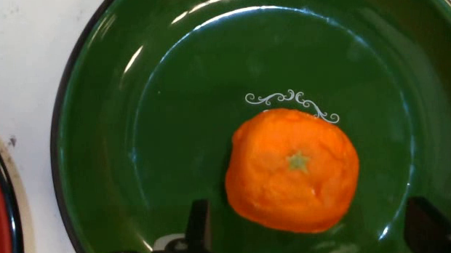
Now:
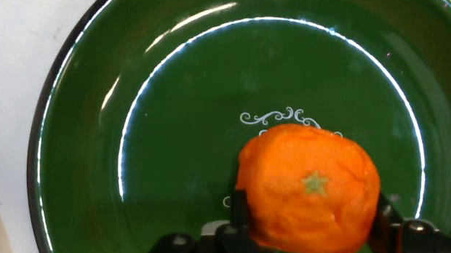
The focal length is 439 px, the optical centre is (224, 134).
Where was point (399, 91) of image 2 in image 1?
[394, 79]
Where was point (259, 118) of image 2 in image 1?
[262, 99]
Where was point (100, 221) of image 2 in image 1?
[113, 187]
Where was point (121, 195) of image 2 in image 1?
[133, 164]
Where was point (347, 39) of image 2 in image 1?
[347, 29]
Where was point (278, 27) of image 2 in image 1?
[282, 16]
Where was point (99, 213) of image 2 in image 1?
[112, 179]
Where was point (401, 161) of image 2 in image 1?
[393, 144]
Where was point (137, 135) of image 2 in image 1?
[150, 111]
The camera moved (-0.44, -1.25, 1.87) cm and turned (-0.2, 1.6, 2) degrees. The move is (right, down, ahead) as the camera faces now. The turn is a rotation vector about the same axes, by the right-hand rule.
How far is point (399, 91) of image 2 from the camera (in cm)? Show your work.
In image 1: (394, 79)
Lens distortion: small
Corrected for the turn = (394, 79) rotated by (0.2, -1.6, -2) degrees = (378, 72)
Disparity in x = 378 − 399 = -21 px
Pixels from centre = 378 − 224 = 154 px
Depth = (focal length × move right − pixels from centre × move ahead) ÷ disparity = (439 × (-0.44) − 154 × 1.87) ÷ (-21) = (-193.16 − 287.98) ÷ (-21) = -481.14 ÷ (-21) = 22.9 cm
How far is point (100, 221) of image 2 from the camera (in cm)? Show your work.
In image 1: (113, 187)
Lens distortion: small
Corrected for the turn = (113, 187) rotated by (0.2, -1.6, -2) degrees = (102, 190)
Disparity in y = 190 − 221 = -31 px
Pixels from centre = 190 − 134 = 56 px
Depth = (focal length × move down − pixels from centre × move ahead) ÷ disparity = (439 × (-1.25) − 56 × 1.87) ÷ (-31) = (-548.75 − 104.72) ÷ (-31) = -653.47 ÷ (-31) = 21.1 cm
